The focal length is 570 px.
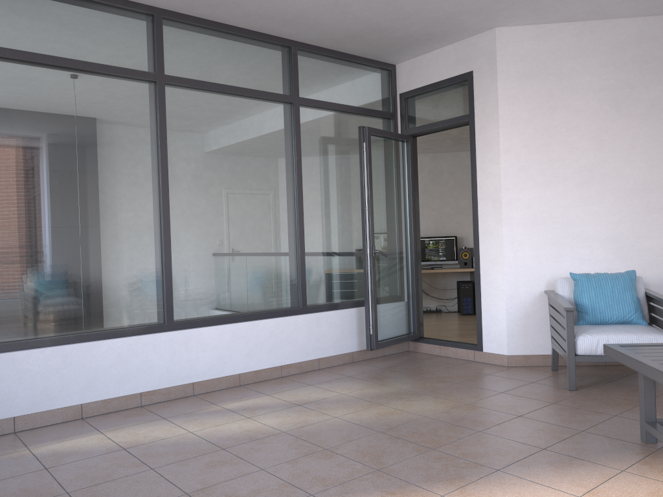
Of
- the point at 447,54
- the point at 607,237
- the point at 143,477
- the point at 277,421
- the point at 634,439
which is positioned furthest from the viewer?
the point at 447,54

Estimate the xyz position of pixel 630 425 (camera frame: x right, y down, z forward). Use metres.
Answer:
(1.71, 1.01, 3.28)

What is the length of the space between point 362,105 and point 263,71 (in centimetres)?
114

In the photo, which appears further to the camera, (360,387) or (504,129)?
(504,129)

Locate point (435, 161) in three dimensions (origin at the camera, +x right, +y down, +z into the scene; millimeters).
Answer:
(1761, -1476, 9732)

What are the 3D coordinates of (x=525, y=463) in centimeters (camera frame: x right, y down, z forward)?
(94, 104, 278)

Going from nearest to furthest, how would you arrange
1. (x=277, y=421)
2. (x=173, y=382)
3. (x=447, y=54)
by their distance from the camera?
1. (x=277, y=421)
2. (x=173, y=382)
3. (x=447, y=54)

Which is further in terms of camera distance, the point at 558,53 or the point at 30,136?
the point at 558,53

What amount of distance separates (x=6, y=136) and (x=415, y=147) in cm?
366

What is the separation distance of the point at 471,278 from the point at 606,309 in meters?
5.13

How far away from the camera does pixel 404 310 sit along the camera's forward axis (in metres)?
5.59

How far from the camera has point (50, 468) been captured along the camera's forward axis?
9.67 ft

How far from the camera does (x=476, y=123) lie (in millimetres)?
5084

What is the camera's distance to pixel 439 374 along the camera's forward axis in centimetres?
473

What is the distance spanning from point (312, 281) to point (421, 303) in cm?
133

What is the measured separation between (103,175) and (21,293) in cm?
95

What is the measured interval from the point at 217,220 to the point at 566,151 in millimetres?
2968

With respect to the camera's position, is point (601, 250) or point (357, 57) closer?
point (601, 250)

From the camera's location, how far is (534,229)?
4.88 meters

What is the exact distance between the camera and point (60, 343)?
3.78m

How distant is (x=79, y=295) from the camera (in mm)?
3880

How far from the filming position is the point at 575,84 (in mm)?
4835

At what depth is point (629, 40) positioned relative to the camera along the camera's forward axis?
15.7ft
